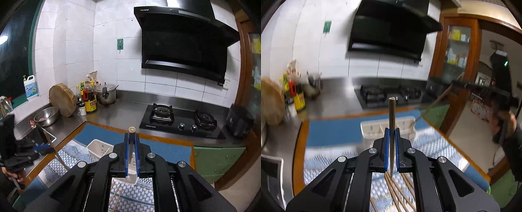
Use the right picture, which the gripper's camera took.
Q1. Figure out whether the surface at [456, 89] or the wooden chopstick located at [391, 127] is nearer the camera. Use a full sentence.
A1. Comparing how far the wooden chopstick located at [391, 127] and the surface at [456, 89] are from the camera, the nearer is the wooden chopstick located at [391, 127].

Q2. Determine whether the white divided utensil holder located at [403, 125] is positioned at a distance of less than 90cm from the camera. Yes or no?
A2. yes

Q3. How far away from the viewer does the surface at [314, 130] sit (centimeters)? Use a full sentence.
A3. The surface at [314, 130] sits 36.2cm from the camera.

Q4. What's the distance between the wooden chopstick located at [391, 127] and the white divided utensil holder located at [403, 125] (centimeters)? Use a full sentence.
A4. The estimated distance from the white divided utensil holder located at [403, 125] to the wooden chopstick located at [391, 127] is 26.4cm.

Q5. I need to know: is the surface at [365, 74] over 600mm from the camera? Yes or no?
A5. yes

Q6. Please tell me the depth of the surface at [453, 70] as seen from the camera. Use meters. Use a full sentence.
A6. The z-distance from the camera to the surface at [453, 70] is 1.158m.

